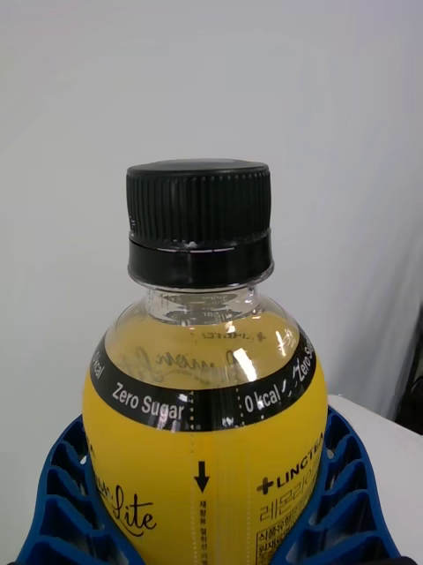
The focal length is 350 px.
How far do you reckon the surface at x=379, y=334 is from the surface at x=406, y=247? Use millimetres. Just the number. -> 277
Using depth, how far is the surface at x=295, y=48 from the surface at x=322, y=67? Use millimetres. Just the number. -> 73
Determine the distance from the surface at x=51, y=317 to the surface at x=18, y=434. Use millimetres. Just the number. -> 108
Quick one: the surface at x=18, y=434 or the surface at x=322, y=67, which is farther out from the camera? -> surface at x=322, y=67
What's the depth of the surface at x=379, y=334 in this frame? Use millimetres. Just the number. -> 1082
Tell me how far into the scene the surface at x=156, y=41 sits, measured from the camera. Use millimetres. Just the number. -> 326
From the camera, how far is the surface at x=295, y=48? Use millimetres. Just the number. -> 464
